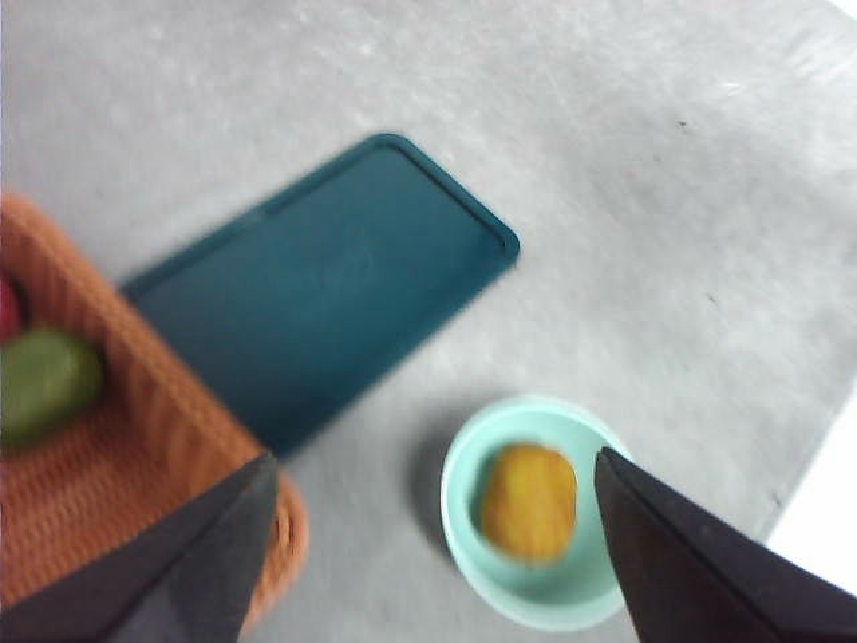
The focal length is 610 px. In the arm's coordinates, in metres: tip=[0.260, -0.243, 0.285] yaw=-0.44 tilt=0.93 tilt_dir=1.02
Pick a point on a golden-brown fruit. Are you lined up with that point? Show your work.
Golden-brown fruit: pixel (530, 494)
Spot straight below the gripper: (373, 620)
Offset right in the image ~ 0.084 m
Offset up in the image ~ 0.061 m
Image right, in the arm's axes = (cos(yaw), sin(yaw)) = (cos(-0.44), sin(-0.44)) = (0.905, -0.426)
Image up, in the arm's axes = (-sin(yaw), cos(yaw)) = (0.426, 0.905)
Move = offset right * image right + offset up * image up = 0.084 * (0.905, -0.426) + 0.061 * (0.426, 0.905) = (0.102, 0.019) m
Goal = tip + move = (0.260, -0.243) + (0.102, 0.019) = (0.362, -0.224) m
Distance to move = sqrt(0.102**2 + 0.019**2) = 0.104 m
Lined up (within 0.02 m)? 0.104 >= 0.02, so no
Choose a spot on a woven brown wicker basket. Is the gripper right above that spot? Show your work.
Woven brown wicker basket: pixel (158, 441)
Spot straight below the gripper: (373, 620)
Offset right in the image ~ -0.127 m
Offset up in the image ~ 0.086 m
Image right, in the arm's axes = (cos(yaw), sin(yaw)) = (cos(-0.44), sin(-0.44)) = (0.905, -0.426)
Image up, in the arm's axes = (-sin(yaw), cos(yaw)) = (0.426, 0.905)
Move = offset right * image right + offset up * image up = -0.127 * (0.905, -0.426) + 0.086 * (0.426, 0.905) = (-0.078, 0.132) m
Goal = tip + move = (0.260, -0.243) + (-0.078, 0.132) = (0.182, -0.111) m
Distance to move = sqrt((-0.078)**2 + 0.132**2) = 0.153 m
Lined up (within 0.02 m)? 0.153 >= 0.02, so no
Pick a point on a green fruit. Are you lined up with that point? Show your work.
Green fruit: pixel (51, 374)
Spot straight below the gripper: (373, 620)
Offset right in the image ~ -0.172 m
Offset up in the image ~ 0.103 m
Image right, in the arm's axes = (cos(yaw), sin(yaw)) = (cos(-0.44), sin(-0.44)) = (0.905, -0.426)
Image up, in the arm's axes = (-sin(yaw), cos(yaw)) = (0.426, 0.905)
Move = offset right * image right + offset up * image up = -0.172 * (0.905, -0.426) + 0.103 * (0.426, 0.905) = (-0.112, 0.166) m
Goal = tip + move = (0.260, -0.243) + (-0.112, 0.166) = (0.148, -0.077) m
Distance to move = sqrt((-0.112)**2 + 0.166**2) = 0.200 m
Lined up (within 0.02 m)? 0.200 >= 0.02, so no
